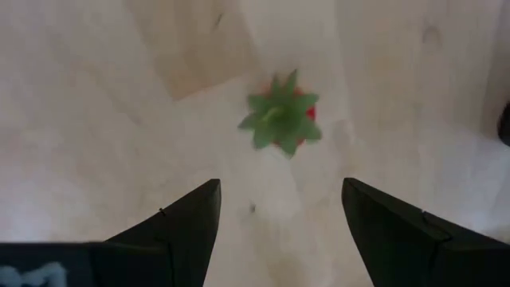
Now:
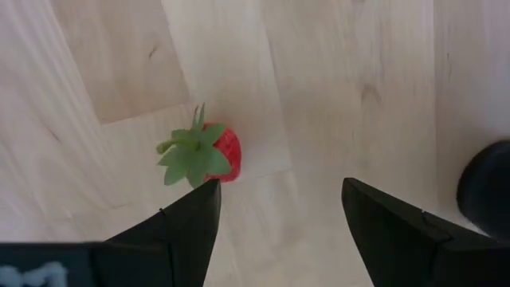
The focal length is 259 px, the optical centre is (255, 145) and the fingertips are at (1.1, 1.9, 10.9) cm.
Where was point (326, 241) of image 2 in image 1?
[376, 174]
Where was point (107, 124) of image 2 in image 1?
[180, 100]
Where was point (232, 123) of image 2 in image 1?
[299, 81]
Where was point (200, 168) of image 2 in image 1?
[289, 133]
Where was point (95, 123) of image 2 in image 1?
[168, 100]
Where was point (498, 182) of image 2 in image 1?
out of view
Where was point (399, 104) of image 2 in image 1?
[459, 43]
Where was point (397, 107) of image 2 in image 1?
[456, 46]
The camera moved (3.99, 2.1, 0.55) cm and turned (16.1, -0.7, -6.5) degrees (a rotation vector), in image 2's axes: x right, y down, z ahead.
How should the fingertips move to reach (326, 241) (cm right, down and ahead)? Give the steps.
Same point in image 1: (376, 174)
Lens distortion: small
Without the rotation = (376, 174) rotated by (-16.1, 0.7, 6.5) degrees = (381, 268)
Disparity in x = 381 - 326 = 55 px
Pixels from centre = 381 - 255 = 126 px
Depth = (focal length * move right - pixels from centre * move ahead) / disparity = (259 * 3.99 - 126 * 0.55) / 55 = (1033.41 - 69.3) / 55 = 964.11 / 55 = 17.5 cm
Right of the camera = (x - centre x) * depth / focal length = (326 - 255) * 17.5 / 259 = 4.8 cm
Down from the camera = (y - centre y) * depth / focal length = (241 - 145) * 17.5 / 259 = 6.5 cm
Offset = (right, down, depth) - fingertips = (4.8, 6.5, 17.5) - (1.1, 1.9, 10.9) = (3.7, 4.6, 6.6) cm
Between the fingers? no
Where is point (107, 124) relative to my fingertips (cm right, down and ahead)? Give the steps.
Same point in image 1: (180, 100)
Lens distortion: small
Without the rotation = (180, 100) rotated by (-16.1, 0.7, 6.5) degrees = (186, 165)
Disparity in x = 186 - 107 = 79 px
Pixels from centre = 186 - 255 = -69 px
Depth = (focal length * move right - pixels from centre * move ahead) / disparity = (259 * 3.99 - (-69) * 0.55) / 79 = (1033.41 - (-37.95)) / 79 = 1071.36 / 79 = 13.6 cm
Right of the camera = (x - centre x) * depth / focal length = (107 - 255) * 13.6 / 259 = -7.8 cm
Down from the camera = (y - centre y) * depth / focal length = (124 - 145) * 13.6 / 259 = -1.1 cm
Offset = (right, down, depth) - fingertips = (-7.8, -1.1, 13.6) - (1.1, 1.9, 10.9) = (-8.9, -3.0, 2.7) cm
Between the fingers? no
